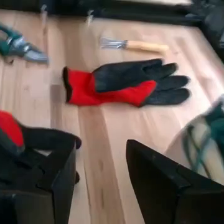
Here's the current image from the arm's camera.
(1) Report the depth value at the small wooden-handled rake at [137, 45]. (in inches) Format: JSON
Solution: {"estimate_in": 17.7}
(2) In the gripper's own coordinates, how far up or down is the small wooden-handled rake at [137, 45] from its approach axis (inches)? Format: JSON Count up as positive.
Solution: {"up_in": 1.5}
(3) How should I move, left or right, to get my gripper in line with the small wooden-handled rake at [137, 45]? Format: JSON
Solution: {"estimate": "right"}
